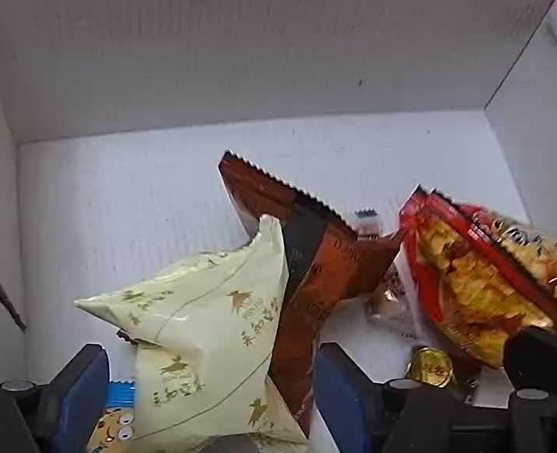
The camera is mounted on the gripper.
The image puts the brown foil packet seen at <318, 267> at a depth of 0.209 m.
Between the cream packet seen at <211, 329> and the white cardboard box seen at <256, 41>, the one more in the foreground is the cream packet.
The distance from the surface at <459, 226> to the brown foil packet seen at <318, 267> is 0.055 m.
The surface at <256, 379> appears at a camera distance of 0.159 m.
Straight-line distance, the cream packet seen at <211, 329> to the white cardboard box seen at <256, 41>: 0.148 m.
